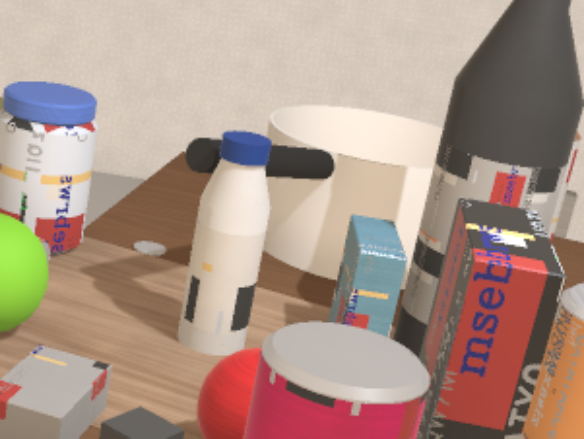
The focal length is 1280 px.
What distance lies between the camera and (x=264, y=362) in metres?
0.551

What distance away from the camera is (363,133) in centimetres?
110.2

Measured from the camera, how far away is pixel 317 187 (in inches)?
37.67

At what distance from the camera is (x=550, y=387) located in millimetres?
690

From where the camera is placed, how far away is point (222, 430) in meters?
0.642

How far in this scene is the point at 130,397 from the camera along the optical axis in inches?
28.46

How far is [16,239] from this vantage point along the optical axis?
2.433 feet

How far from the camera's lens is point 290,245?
98.1 cm

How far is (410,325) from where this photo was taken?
0.818 m

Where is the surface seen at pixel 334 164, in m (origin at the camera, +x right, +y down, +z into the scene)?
(0.030, -0.040, 0.946)
